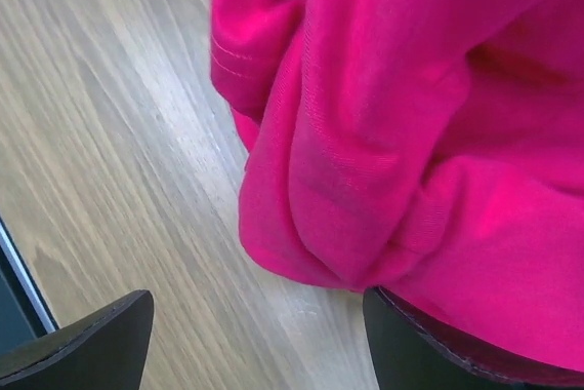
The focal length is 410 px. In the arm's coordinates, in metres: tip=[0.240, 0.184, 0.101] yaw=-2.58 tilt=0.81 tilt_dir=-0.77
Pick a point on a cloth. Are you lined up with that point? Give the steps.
Cloth: pixel (415, 126)
Where the gripper would land, going straight down: (296, 262)
Error right in the picture ~ 0.053 m
Error up in the picture ~ 0.054 m
Picture right, in the arm's axes = (cos(yaw), sin(yaw)) = (cos(-2.58), sin(-2.58)) = (-0.846, -0.533)
Picture up, in the arm's axes = (-sin(yaw), cos(yaw)) = (0.533, -0.846)
Move = error right * picture right + error up * picture up = 0.053 * (-0.846, -0.533) + 0.054 * (0.533, -0.846) = (-0.016, -0.074) m
Goal = tip + move = (0.240, 0.184) + (-0.016, -0.074) = (0.224, 0.110) m
Length of the move = sqrt((-0.016)**2 + (-0.074)**2) = 0.076 m
Lined up (within 0.02 m)? 0.076 >= 0.02, so no
